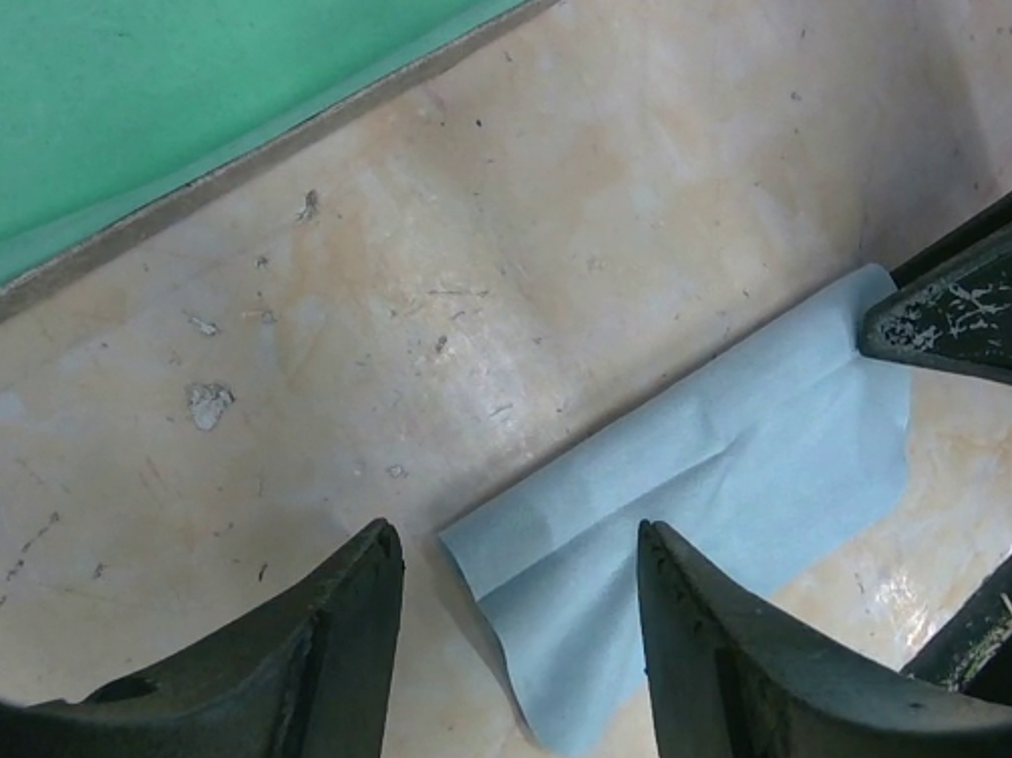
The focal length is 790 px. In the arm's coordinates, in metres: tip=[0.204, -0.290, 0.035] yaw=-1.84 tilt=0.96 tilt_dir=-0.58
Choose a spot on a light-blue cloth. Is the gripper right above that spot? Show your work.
Light-blue cloth: pixel (771, 455)
Spot straight below the gripper: (483, 533)
Gap right in the picture ≈ 0.080 m
Gap up in the picture ≈ 0.017 m
Picture right, in the arm's axes = (cos(yaw), sin(yaw)) = (cos(-1.84), sin(-1.84)) = (-0.266, -0.964)
Picture up, in the arm's axes = (-sin(yaw), cos(yaw)) = (0.964, -0.266)
Move = gap right × picture right + gap up × picture up = 0.080 × (-0.266, -0.964) + 0.017 × (0.964, -0.266) = (-0.005, -0.082) m
Target = tip + move = (0.204, -0.290) + (-0.005, -0.082) = (0.199, -0.372) m
Distance to move = √((-0.005)² + (-0.082)²) = 0.082 m
Lined up (within 0.02 m)? 0.082 ≥ 0.02, so no
